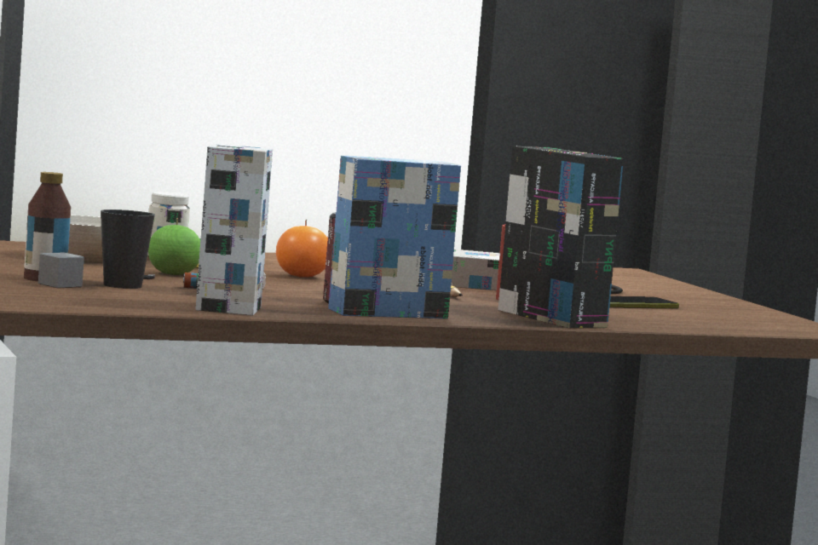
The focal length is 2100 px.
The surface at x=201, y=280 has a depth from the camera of 2.67 metres.
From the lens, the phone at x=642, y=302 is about 3.09 metres away.
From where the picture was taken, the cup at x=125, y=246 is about 2.82 metres away.
